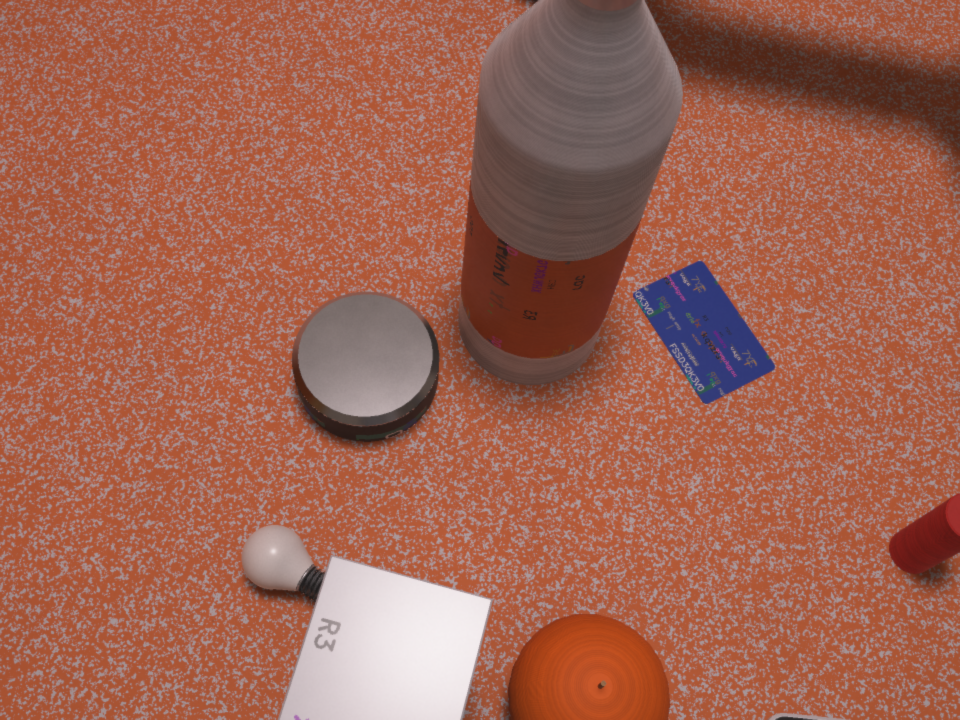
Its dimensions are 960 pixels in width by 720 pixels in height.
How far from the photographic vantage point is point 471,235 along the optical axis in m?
0.566

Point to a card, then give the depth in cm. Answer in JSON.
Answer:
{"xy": [703, 332], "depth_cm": 69.0}

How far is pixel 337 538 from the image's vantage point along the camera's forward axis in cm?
62.4

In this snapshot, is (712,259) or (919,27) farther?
(919,27)

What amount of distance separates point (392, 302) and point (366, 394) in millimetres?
60

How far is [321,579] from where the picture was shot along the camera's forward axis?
59.3 cm

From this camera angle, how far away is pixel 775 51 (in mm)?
785

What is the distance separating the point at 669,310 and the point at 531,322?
0.139m

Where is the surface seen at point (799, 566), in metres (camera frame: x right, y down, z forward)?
(0.184, 0.119, 0.633)

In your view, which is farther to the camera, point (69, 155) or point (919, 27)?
point (919, 27)

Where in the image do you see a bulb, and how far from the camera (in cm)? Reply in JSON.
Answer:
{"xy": [280, 562], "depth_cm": 58.5}

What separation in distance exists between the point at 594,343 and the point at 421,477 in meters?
0.133

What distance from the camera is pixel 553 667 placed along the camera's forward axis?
53.4 centimetres

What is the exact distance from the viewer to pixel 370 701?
1.360ft

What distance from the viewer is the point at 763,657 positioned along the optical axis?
0.611 metres

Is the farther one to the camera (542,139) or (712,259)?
(712,259)

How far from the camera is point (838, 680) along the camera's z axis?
60.8 cm

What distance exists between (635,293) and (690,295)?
35mm

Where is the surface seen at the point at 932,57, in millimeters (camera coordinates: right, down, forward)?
(325, -217, 791)
